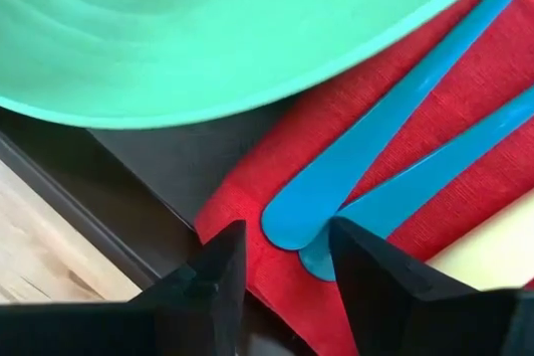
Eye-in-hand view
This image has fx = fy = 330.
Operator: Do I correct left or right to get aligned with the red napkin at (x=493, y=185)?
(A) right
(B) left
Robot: A
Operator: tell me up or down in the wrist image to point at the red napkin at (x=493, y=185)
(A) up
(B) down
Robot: A
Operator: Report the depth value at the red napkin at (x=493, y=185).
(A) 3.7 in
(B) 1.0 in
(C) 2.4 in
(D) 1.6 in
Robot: A
